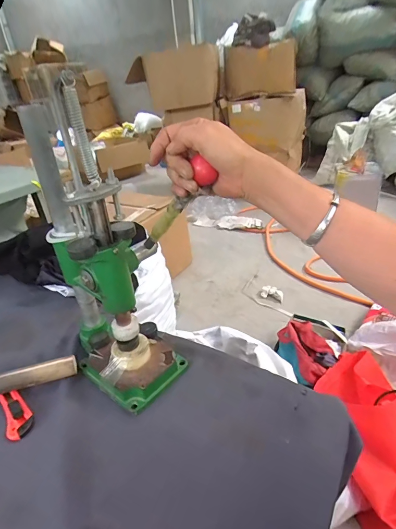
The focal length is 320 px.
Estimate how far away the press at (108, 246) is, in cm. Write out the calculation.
Endpoints: (64, 69), (144, 409)
Physical size ≈ 46.7 cm
Apparent size = √((144 - 64)² + (409 - 69)²) = 349 px
Distance = focal length · physical size / apparent size = 320 · 46.7 / 349 = 42.8 cm
